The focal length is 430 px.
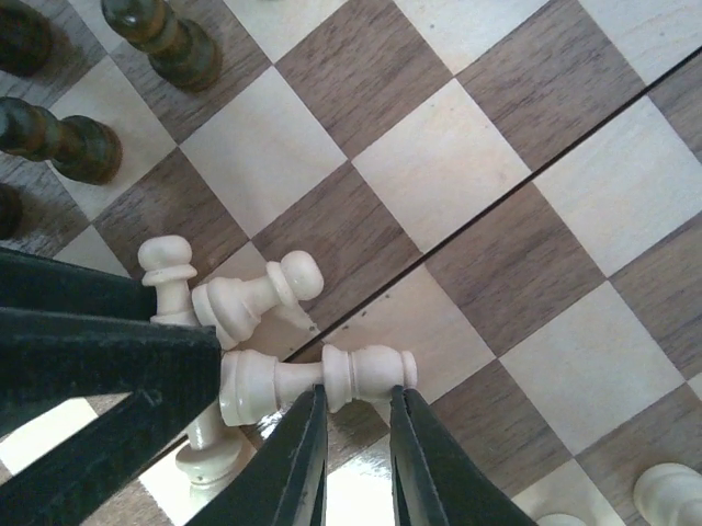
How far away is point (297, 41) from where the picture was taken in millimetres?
101

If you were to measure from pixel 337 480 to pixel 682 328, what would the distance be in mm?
88

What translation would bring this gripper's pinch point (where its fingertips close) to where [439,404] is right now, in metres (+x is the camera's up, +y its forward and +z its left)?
(0.000, 0.006, -0.019)

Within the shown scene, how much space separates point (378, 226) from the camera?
0.331 feet

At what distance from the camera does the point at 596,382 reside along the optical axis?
0.098 metres

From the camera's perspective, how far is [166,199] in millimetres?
106

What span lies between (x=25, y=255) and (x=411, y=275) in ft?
0.260

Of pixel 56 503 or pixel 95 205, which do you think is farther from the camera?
pixel 95 205

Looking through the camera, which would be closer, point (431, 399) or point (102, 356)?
point (102, 356)

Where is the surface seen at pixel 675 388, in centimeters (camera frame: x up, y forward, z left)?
(-2.8, 9.7, -7.5)

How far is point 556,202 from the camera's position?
0.317 ft

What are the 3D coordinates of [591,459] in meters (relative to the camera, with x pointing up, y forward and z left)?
(-0.046, 0.099, -0.057)

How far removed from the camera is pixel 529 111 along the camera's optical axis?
9.6 centimetres

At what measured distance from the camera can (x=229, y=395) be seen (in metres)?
0.091

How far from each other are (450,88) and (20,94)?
0.357ft

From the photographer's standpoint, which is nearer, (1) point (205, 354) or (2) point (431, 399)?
(1) point (205, 354)

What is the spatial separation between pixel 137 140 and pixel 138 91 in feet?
0.040

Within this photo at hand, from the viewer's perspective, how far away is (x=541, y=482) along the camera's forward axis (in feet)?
0.331

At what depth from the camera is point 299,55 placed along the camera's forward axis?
0.332ft

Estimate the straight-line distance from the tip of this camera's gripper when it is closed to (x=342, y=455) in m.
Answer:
0.017

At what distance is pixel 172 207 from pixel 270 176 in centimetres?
2.6

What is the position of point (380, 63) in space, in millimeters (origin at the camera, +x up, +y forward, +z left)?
(47, 99, -8)

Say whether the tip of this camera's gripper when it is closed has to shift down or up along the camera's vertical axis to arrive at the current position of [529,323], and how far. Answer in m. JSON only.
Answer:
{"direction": "up", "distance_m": 0.019}

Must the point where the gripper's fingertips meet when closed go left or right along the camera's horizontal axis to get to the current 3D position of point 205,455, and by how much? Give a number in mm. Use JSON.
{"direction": "left", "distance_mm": 35}

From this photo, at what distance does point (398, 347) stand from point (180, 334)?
1.95 inches
